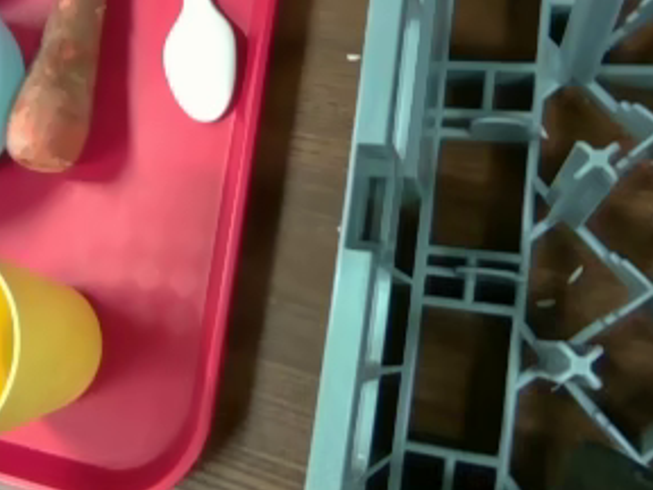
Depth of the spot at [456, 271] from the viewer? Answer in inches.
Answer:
Approximately 10.9 inches
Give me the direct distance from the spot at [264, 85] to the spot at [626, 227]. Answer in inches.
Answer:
Approximately 5.8 inches
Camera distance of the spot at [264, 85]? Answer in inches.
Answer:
Approximately 12.0 inches
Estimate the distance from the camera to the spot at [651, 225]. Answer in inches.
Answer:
Approximately 11.2 inches
